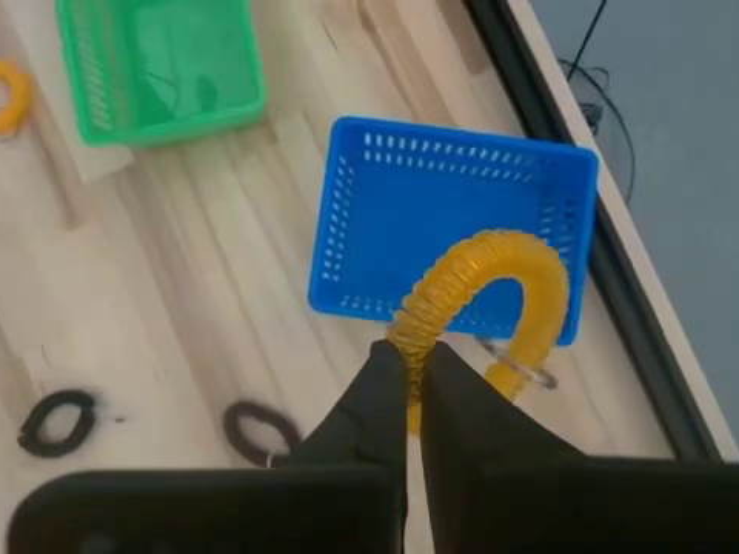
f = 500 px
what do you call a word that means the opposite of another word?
an antonym
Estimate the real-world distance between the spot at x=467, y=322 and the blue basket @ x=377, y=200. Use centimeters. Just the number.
10.5
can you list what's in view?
a blue basket, a green basket, a yellow coiled tube, two black rings, part of another yellow item, a wooden surface, some dark cable and the black gripper.
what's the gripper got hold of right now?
a yellow coiled, springy-looking tube
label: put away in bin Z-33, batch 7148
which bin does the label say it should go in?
bin Z-33
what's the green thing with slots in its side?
a plastic basket
